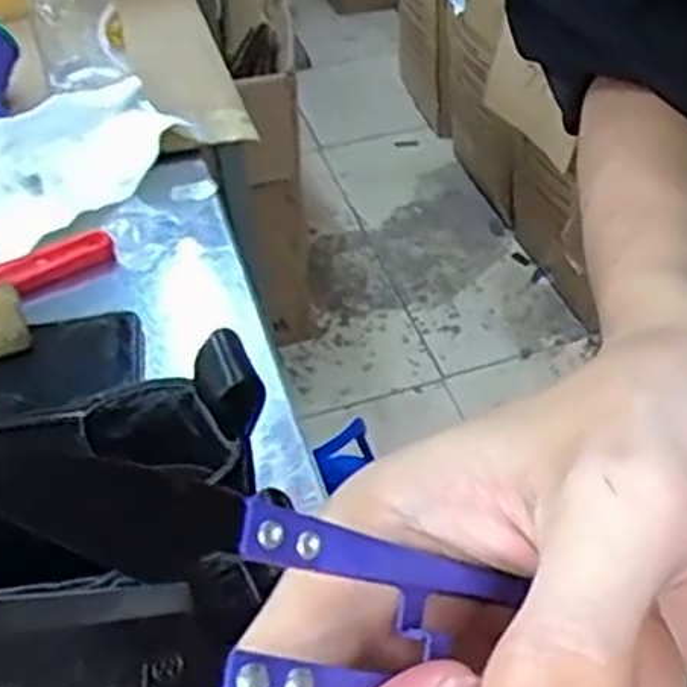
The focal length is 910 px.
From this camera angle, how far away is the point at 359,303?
1611mm

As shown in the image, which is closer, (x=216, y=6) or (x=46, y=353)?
(x=46, y=353)

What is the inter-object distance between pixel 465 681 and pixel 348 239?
1.654 meters

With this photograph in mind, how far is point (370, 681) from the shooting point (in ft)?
0.413

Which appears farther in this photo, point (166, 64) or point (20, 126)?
point (166, 64)

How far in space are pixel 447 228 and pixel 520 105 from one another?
0.418 m

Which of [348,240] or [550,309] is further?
[348,240]

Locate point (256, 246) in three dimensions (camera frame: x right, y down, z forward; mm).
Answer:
(-130, -149, 1440)

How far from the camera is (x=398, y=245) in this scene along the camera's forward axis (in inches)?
68.48

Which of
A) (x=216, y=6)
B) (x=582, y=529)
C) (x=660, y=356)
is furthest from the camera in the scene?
(x=216, y=6)

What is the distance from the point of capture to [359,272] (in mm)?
1674

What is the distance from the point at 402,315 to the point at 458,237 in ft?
0.821

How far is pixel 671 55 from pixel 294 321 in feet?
4.269

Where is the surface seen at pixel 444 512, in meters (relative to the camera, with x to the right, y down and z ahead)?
(0.016, 0.027, 0.143)

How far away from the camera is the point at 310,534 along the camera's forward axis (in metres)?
0.129

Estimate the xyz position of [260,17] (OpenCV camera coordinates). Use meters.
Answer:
(-0.115, -0.470, 1.352)

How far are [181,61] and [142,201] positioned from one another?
0.370 meters

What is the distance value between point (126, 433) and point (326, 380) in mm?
1232

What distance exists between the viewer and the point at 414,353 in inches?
59.70

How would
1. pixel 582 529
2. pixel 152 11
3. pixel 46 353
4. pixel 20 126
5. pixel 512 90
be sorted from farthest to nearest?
pixel 512 90 → pixel 152 11 → pixel 20 126 → pixel 46 353 → pixel 582 529

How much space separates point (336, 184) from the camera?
1.862 meters

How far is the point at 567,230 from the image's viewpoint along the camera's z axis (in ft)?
4.580

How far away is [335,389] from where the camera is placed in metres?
1.453
